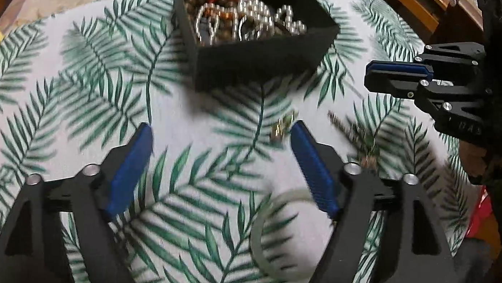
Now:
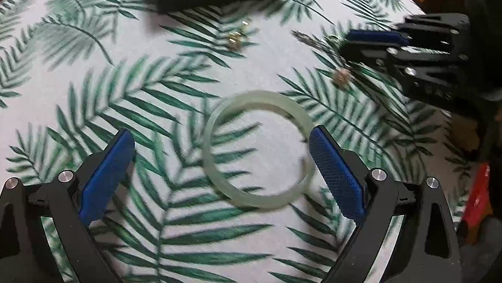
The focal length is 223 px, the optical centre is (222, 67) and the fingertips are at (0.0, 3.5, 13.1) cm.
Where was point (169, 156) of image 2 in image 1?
[221, 247]
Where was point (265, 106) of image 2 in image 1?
[307, 199]
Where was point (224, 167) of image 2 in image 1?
[269, 253]
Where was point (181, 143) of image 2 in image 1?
[231, 236]
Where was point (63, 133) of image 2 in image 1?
[110, 224]
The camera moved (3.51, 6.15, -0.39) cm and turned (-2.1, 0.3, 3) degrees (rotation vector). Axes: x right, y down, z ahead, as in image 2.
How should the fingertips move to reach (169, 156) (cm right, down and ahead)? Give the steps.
Same point in image 1: (221, 247)
Lens distortion: too large to triangulate
Depth: about 11.7 cm
Right of the camera: about -3.0 cm
Down from the camera: about 5.1 cm
Offset = (right, down, depth) - fingertips = (-3.0, 5.1, 11.7) - (0.0, 3.5, 13.1) = (-3.0, 1.6, -1.4) cm
Between the fingers? maybe
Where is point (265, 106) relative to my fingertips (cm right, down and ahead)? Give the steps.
Same point in image 1: (307, 199)
Lens distortion: too large to triangulate
Depth: about 14.1 cm
Right of the camera = (x - centre x) * depth / focal length = (265 - 222) * 14.1 / 223 = 2.7 cm
Down from the camera = (y - centre y) * depth / focal length = (106 - 67) * 14.1 / 223 = 2.5 cm
Offset = (right, down, depth) - fingertips = (2.7, 2.5, 14.1) - (0.0, 3.5, 13.1) = (2.7, -1.0, 1.0) cm
Between the fingers? maybe
